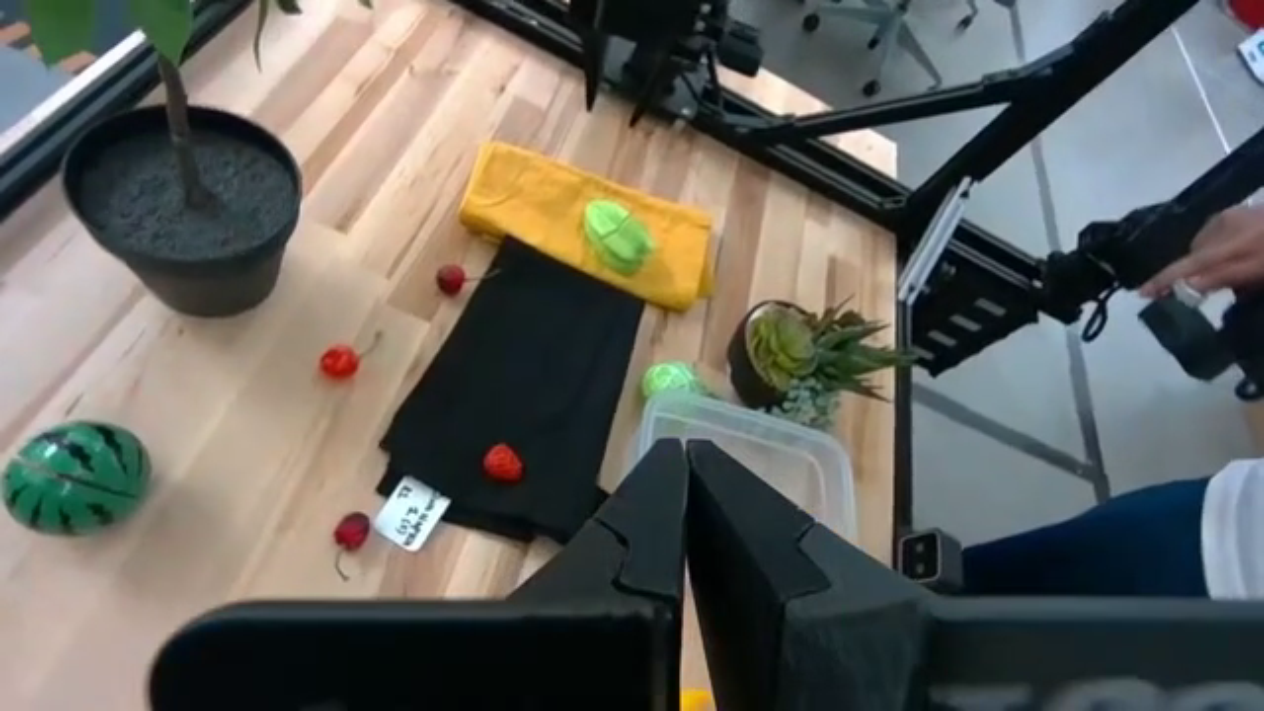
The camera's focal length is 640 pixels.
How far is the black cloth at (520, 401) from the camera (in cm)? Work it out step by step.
Real size: about 14.6 cm
Opposite edges: (433, 360), (604, 441)
Size in the image = sqrt((604 - 433)^2 + (441 - 360)^2) = 189 px
Depth = focal length * real size / size in the image = 640 * 14.6 / 189 = 49.4 cm
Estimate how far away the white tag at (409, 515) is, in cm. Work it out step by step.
Real size: about 4.1 cm
Opposite edges: (393, 540), (428, 487)
Size in the image = sqrt((428 - 393)^2 + (540 - 487)^2) = 64 px
Depth = focal length * real size / size in the image = 640 * 4.1 / 64 = 41.0 cm
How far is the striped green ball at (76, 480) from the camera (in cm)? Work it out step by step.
Real size: about 6.0 cm
Opposite edges: (76, 421), (76, 534)
Size in the image = 534 - 421 = 113 px
Depth = focal length * real size / size in the image = 640 * 6.0 / 113 = 34.0 cm
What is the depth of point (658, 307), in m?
0.609
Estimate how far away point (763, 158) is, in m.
0.774
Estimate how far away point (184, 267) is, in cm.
36.4
